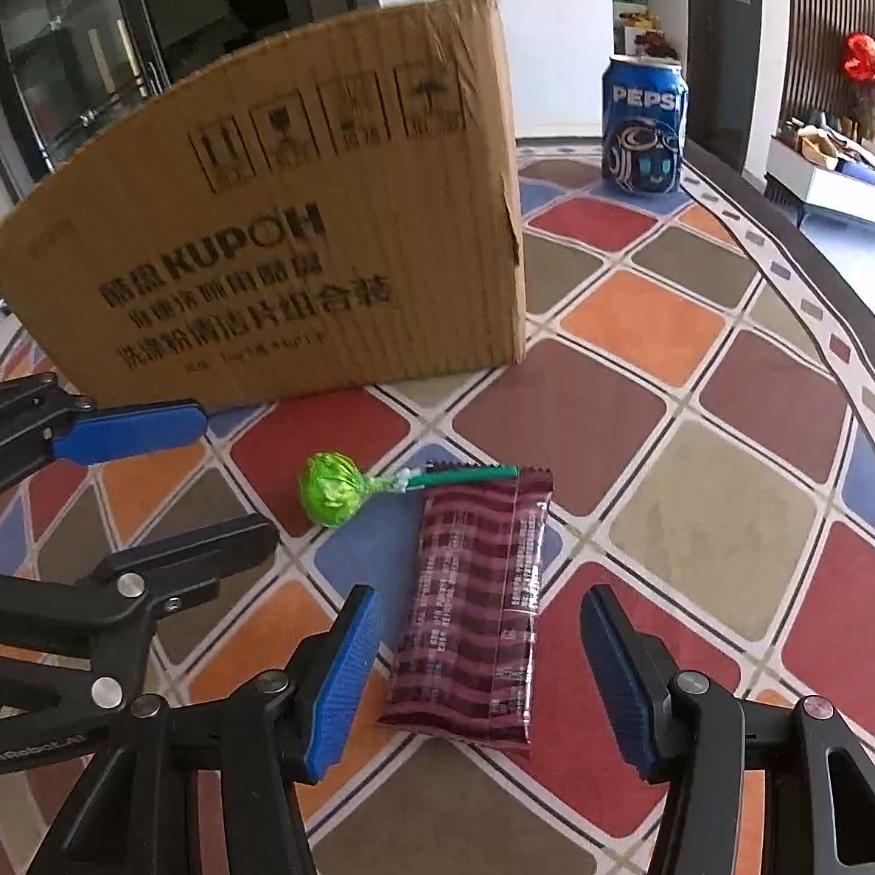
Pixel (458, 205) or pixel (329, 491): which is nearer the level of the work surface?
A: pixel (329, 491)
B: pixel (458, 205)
A
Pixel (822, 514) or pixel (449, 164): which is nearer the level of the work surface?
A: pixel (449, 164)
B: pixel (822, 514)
B
